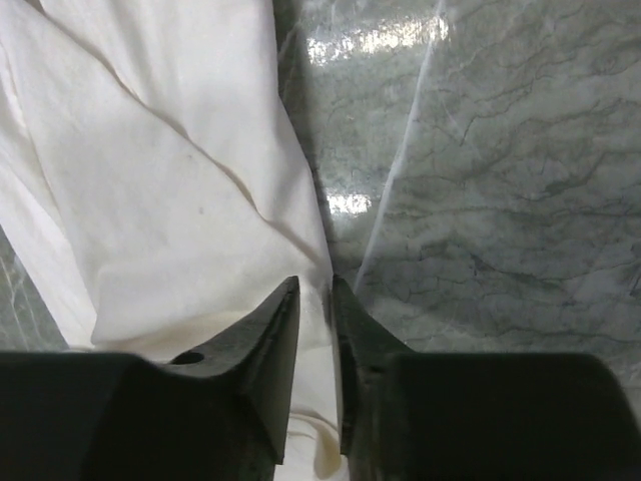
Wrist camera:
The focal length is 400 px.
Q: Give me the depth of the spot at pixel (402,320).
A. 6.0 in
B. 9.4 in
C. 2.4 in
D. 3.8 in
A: A
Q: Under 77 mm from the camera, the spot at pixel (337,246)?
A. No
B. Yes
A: A
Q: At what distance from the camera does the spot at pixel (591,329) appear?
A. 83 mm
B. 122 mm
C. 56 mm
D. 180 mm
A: B
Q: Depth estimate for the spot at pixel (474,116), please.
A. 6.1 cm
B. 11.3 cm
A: B
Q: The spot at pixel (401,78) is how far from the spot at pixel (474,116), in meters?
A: 0.025 m
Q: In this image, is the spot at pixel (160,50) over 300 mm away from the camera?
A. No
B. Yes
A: A
